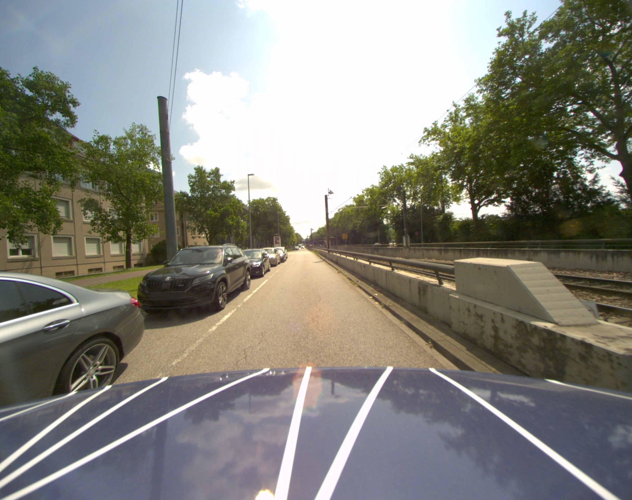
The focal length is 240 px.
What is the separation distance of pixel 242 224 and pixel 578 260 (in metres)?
41.4

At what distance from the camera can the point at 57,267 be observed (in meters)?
21.4

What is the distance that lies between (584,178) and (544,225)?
6106 millimetres

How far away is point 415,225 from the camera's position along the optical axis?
4557 centimetres

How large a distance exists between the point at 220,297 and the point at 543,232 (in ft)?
93.4

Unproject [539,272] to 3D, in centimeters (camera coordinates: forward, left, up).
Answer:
(1182, -1065, -107)

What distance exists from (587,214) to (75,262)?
45.5 meters

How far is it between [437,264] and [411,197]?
37264mm

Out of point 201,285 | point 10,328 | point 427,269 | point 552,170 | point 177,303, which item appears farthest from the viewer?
point 552,170

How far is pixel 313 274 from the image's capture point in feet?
43.6

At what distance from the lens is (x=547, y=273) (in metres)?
11.4

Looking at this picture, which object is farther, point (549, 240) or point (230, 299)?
point (549, 240)

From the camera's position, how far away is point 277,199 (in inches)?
2992

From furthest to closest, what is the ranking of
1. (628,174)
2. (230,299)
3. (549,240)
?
(549,240), (628,174), (230,299)

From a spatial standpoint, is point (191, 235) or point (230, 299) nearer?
point (230, 299)

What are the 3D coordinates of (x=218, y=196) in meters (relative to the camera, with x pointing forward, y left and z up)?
(41.64, 17.33, 9.47)

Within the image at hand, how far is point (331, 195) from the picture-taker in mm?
25292

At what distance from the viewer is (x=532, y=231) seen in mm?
22786

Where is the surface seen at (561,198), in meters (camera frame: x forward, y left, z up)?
(22.32, -22.17, 4.66)

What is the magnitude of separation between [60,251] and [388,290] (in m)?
30.2

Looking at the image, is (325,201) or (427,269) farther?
(325,201)

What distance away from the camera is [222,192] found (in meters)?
46.4

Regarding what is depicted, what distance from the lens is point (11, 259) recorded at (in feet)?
58.8
